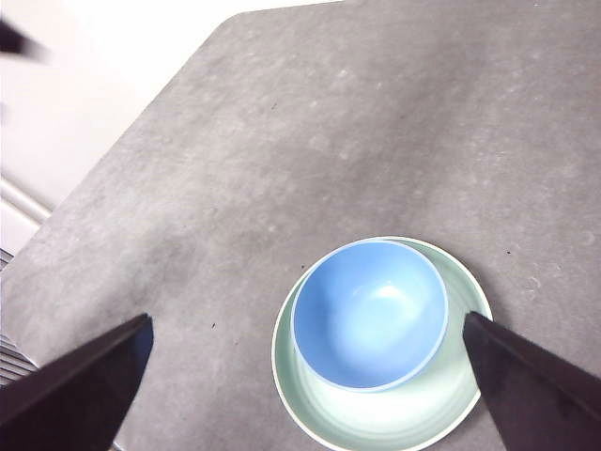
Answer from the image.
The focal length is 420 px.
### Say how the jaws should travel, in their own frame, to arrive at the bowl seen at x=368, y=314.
Right: 5.8 centimeters, down: 15.6 centimeters and forward: 24.3 centimeters

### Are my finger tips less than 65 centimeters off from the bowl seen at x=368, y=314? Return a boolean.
True

